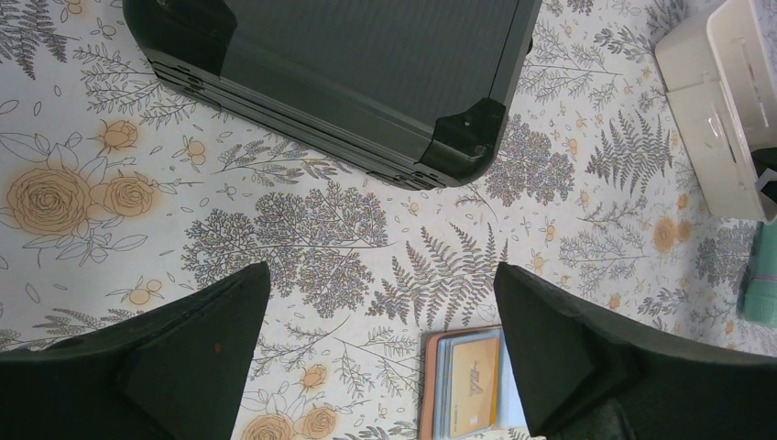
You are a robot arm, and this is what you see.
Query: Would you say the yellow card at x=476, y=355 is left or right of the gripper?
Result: Right
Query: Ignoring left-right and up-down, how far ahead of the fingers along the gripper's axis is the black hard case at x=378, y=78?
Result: Roughly 11.2 centimetres
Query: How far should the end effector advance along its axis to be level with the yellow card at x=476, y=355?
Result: Roughly 5.8 centimetres
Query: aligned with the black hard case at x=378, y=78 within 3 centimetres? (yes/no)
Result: Yes
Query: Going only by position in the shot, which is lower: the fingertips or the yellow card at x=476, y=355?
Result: The yellow card at x=476, y=355
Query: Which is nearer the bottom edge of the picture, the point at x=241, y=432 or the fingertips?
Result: The point at x=241, y=432
